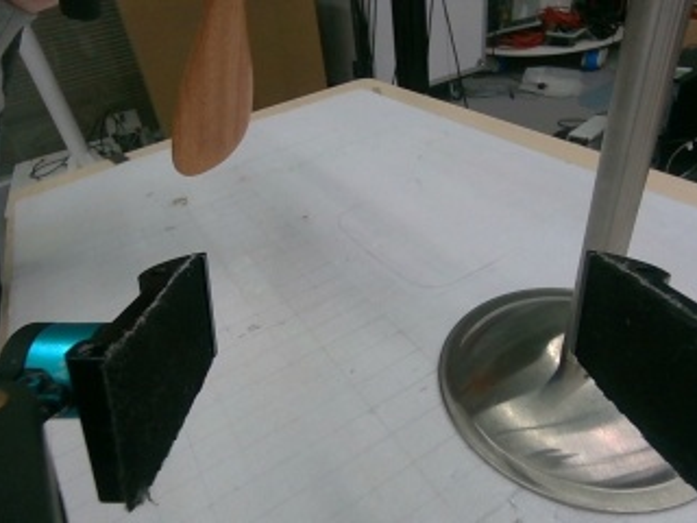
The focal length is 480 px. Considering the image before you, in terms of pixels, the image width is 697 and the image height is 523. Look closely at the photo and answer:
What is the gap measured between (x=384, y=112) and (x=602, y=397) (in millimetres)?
494

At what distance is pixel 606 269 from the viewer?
88mm

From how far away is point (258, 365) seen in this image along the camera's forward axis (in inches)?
11.86

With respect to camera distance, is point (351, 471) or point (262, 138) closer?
point (351, 471)

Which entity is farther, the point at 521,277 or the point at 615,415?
the point at 521,277

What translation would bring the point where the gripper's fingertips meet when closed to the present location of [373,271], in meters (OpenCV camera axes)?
(0.011, 0.001, 0.250)

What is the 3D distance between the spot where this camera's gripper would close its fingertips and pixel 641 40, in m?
0.127

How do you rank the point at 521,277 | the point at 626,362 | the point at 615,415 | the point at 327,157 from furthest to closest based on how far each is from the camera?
the point at 327,157
the point at 521,277
the point at 615,415
the point at 626,362

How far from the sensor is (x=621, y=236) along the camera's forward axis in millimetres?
197

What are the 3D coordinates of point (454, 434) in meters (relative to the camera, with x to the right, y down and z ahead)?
(0.054, 0.089, 0.243)

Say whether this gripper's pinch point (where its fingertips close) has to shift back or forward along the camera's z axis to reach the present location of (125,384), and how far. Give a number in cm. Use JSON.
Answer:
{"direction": "back", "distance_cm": 4.7}

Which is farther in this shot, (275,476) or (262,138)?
(262,138)

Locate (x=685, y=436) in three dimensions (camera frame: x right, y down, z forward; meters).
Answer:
(0.049, 0.026, 0.069)

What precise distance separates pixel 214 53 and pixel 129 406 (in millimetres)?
245

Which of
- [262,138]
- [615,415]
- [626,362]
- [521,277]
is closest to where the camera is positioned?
[626,362]

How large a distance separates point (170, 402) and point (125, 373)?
0.62 inches

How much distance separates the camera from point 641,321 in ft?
0.259

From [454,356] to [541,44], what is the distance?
2962 millimetres

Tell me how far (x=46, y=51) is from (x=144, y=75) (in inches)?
36.33

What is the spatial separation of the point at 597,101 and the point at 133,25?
81.97 inches

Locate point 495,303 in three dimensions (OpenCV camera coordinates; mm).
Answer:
(96, 28, 312)

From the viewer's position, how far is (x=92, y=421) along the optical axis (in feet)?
0.209

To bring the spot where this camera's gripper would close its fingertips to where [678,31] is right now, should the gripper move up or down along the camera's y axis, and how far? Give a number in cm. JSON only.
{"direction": "up", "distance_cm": 8.0}

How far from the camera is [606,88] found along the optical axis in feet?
7.908

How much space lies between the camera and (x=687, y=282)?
307mm

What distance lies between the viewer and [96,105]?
2.535 meters

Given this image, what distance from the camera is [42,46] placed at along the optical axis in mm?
2321
